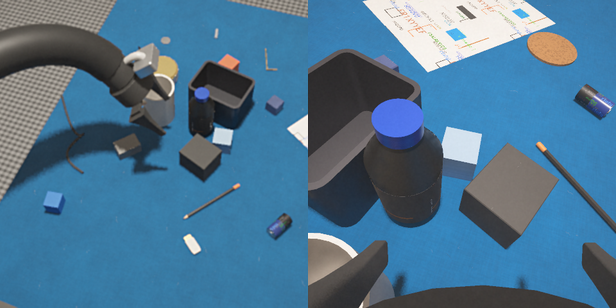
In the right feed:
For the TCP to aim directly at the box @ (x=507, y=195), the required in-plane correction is 2.1 cm right and 0.4 cm up.
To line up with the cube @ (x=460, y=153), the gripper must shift left.
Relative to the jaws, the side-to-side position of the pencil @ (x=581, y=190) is 11.4 cm right.
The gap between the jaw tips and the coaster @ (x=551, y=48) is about 41.4 cm.
